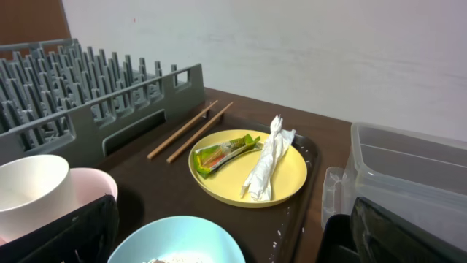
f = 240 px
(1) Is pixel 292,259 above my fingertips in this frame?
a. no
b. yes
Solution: a.
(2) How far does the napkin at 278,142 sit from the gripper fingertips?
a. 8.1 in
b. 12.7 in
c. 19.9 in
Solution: b.
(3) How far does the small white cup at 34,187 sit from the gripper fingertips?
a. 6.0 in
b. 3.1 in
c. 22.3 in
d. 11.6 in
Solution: d.
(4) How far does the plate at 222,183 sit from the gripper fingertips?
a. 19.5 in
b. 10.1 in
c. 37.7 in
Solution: b.
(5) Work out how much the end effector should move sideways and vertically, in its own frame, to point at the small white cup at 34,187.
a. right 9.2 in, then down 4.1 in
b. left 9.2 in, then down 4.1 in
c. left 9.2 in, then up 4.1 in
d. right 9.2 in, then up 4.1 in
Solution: b.
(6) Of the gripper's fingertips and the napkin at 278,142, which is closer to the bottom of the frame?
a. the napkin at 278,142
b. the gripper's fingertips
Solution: b.
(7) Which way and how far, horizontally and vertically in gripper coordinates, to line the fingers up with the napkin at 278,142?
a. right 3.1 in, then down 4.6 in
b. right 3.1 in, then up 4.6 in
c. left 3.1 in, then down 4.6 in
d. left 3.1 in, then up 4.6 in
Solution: a.
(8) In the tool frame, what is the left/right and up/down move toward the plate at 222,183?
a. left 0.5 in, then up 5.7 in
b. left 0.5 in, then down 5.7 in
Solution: b.
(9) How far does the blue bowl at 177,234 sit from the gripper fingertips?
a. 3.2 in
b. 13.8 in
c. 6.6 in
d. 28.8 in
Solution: c.
